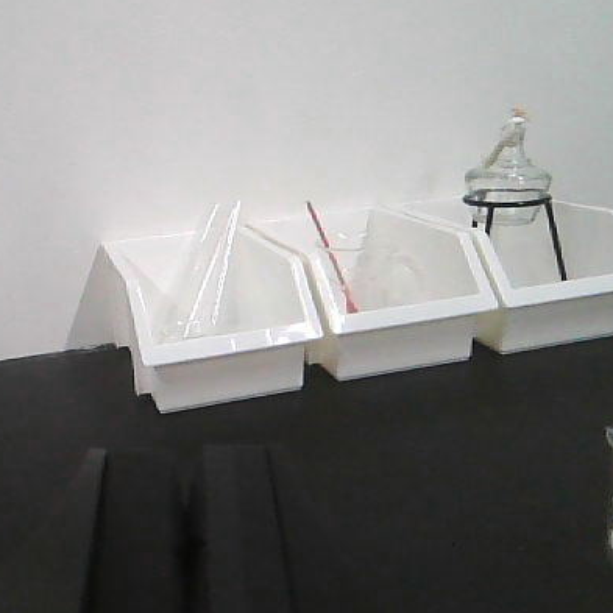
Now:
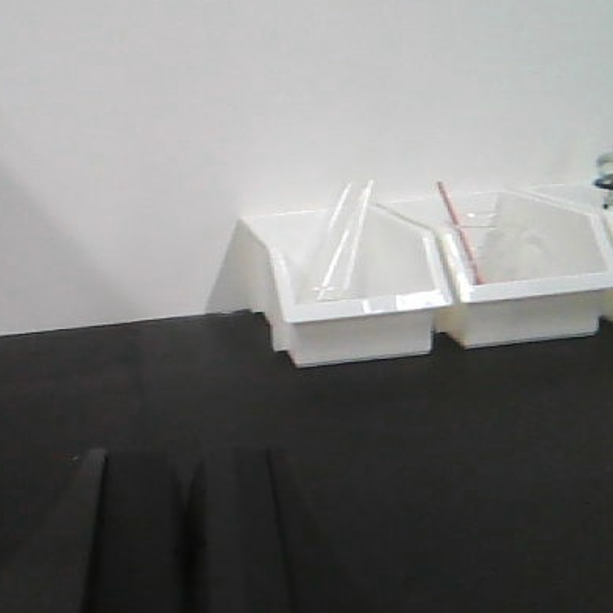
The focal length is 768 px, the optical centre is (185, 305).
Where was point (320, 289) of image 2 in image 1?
[185, 323]
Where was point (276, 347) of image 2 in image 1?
[139, 390]
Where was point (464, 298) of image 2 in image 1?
[335, 329]
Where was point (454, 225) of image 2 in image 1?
[325, 247]
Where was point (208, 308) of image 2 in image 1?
[69, 343]
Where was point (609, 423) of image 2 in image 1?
[488, 466]
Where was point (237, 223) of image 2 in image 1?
[98, 249]
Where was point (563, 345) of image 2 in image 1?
[439, 373]
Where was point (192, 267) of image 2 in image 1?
[49, 299]
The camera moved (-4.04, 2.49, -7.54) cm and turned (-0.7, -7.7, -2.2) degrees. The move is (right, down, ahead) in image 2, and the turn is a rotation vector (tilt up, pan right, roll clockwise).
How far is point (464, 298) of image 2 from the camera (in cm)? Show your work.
In image 1: (335, 329)
Lens distortion: small
Corrected for the turn = (335, 329) rotated by (0.7, 7.7, 2.2) degrees = (445, 328)
Shift in y = 328 - 298 = 30 px
Pixels from centre = 328 - 305 = 23 px
Depth = (focal length * move down - pixels from centre * move ahead) / shift = (768 * 2.49 - 23 * (-7.54)) / 30 = (1912.32 - (-173.42)) / 30 = 2085.74 / 30 = 69.5 cm
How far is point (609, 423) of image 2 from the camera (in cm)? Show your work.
In image 1: (488, 466)
Lens distortion: small
Corrected for the turn = (488, 466) rotated by (0.7, 7.7, 2.2) degrees = (607, 481)
Shift in y = 481 - 423 = 58 px
Pixels from centre = 481 - 305 = 176 px
Depth = (focal length * move down - pixels from centre * move ahead) / shift = (768 * 2.49 - 176 * (-7.54)) / 58 = (1912.32 - (-1327.04)) / 58 = 3239.36 / 58 = 55.9 cm
